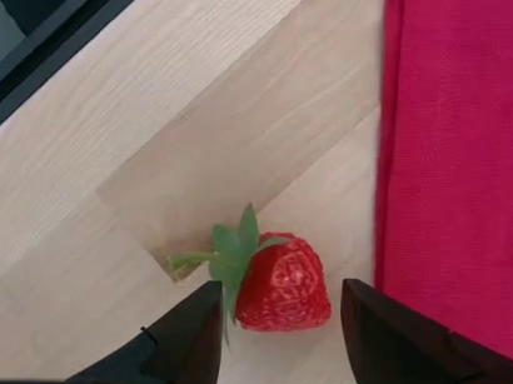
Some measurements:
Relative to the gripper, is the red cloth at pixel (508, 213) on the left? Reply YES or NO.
NO

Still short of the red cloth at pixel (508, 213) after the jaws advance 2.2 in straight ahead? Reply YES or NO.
NO

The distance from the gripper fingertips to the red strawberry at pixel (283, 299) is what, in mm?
1

